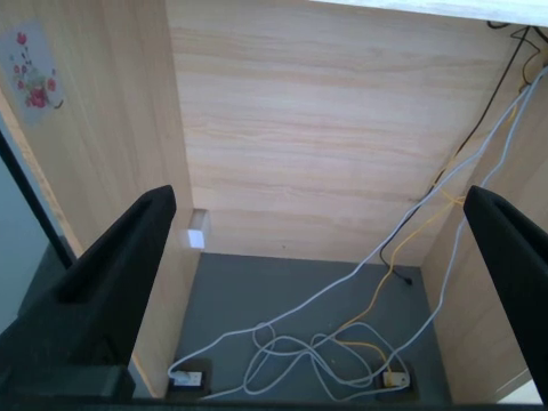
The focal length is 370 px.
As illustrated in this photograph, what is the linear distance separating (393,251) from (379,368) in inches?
14.20

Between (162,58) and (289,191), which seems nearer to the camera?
(162,58)

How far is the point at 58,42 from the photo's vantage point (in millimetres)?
416

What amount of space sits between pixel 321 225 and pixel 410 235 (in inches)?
11.05

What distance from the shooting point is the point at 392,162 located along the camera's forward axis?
0.989 metres

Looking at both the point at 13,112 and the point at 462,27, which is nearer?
the point at 13,112

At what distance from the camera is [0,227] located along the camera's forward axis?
1.031 metres

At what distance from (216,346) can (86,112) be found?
782 millimetres

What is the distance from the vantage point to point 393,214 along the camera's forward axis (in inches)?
43.91

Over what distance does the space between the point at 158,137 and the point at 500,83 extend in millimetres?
736

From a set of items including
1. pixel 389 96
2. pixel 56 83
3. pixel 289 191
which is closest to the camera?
pixel 56 83

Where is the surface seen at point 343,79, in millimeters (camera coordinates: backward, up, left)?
(-842, 275, -152)

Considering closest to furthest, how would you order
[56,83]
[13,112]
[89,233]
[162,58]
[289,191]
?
[13,112]
[56,83]
[89,233]
[162,58]
[289,191]

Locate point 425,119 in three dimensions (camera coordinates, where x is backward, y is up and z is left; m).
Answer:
(-0.899, 0.203, -0.360)

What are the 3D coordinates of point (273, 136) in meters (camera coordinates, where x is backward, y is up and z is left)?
(-0.951, 0.167, 0.000)

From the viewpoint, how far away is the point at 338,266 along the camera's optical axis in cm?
125.2

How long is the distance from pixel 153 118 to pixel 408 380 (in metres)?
0.934

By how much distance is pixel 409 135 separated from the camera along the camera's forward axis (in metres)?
0.931

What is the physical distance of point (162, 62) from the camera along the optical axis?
75.9 centimetres

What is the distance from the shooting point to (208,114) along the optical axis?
0.917m

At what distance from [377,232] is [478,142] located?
1.286ft

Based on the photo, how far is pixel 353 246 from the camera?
122.3cm

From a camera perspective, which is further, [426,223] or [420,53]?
[426,223]
